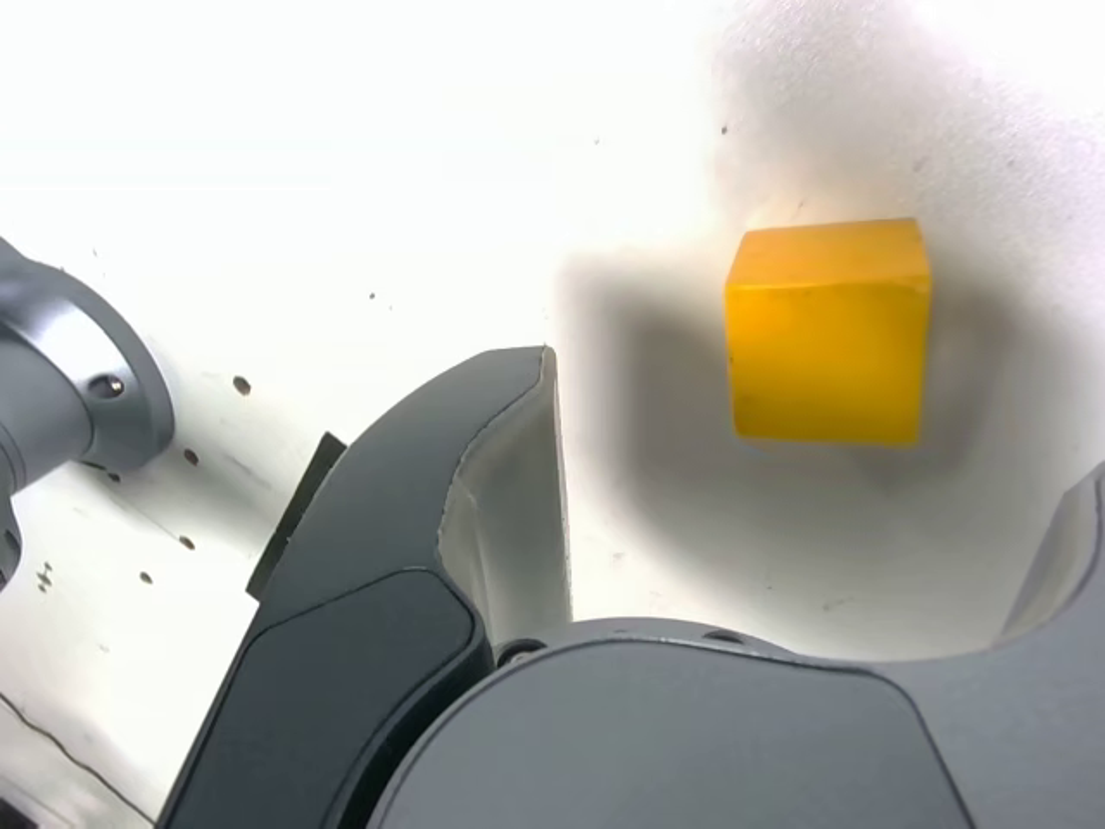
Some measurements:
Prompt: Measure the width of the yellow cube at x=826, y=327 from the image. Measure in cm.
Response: 4.0

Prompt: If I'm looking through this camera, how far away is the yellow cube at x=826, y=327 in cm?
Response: 14.3

